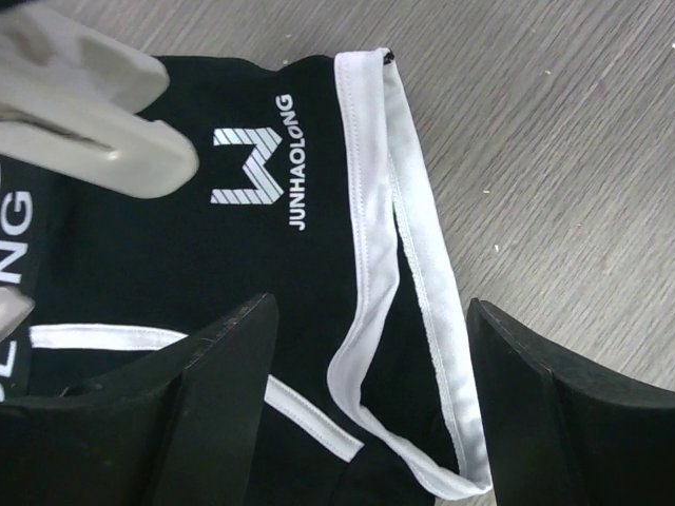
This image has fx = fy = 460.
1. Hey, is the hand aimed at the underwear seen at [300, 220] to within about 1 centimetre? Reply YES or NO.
NO
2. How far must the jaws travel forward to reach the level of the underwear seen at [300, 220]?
approx. 4.7 centimetres
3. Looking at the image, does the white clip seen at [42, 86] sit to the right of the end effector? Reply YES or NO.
NO
